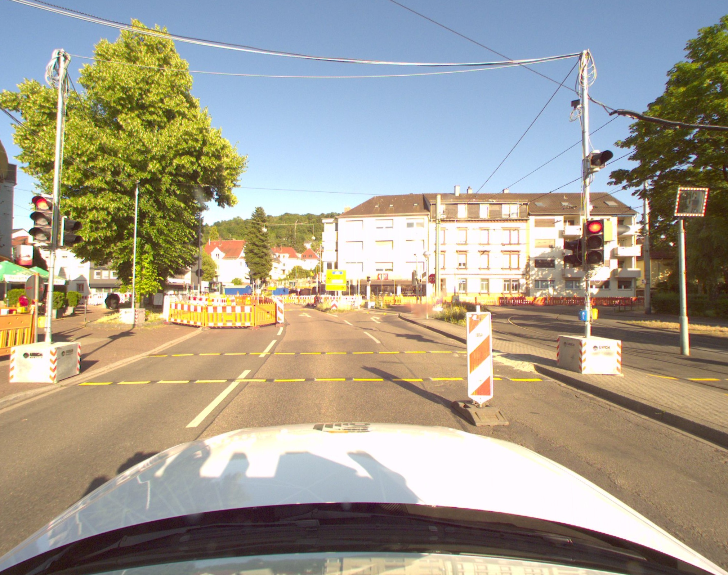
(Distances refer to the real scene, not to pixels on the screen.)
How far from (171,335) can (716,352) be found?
1704cm

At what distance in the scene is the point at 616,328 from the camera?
56.3 ft

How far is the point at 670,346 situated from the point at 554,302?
3463cm

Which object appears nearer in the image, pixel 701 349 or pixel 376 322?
pixel 701 349

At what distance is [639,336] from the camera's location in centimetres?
1438

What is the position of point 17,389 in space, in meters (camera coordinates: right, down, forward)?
(-5.58, 1.63, 5.18)

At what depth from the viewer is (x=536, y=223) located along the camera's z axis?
48984mm

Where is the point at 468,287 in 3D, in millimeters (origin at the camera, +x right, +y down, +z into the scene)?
(13894, -21, 48450)

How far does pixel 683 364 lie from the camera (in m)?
8.66

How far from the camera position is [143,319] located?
1450 cm

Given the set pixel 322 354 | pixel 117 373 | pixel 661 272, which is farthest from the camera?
pixel 661 272

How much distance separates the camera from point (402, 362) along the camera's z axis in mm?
7729

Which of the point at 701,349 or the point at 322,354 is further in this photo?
the point at 701,349

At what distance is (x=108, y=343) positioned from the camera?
9.97 m

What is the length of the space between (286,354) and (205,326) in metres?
7.82

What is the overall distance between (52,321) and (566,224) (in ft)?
184

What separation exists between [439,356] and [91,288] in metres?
69.6

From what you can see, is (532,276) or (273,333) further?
(532,276)

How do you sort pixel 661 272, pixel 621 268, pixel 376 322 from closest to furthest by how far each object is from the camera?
pixel 376 322, pixel 621 268, pixel 661 272

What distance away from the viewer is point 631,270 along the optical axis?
158ft

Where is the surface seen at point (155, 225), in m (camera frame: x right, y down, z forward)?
(-9.44, -2.78, 15.08)

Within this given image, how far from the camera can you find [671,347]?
11240mm

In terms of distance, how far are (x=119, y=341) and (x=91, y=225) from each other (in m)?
6.14
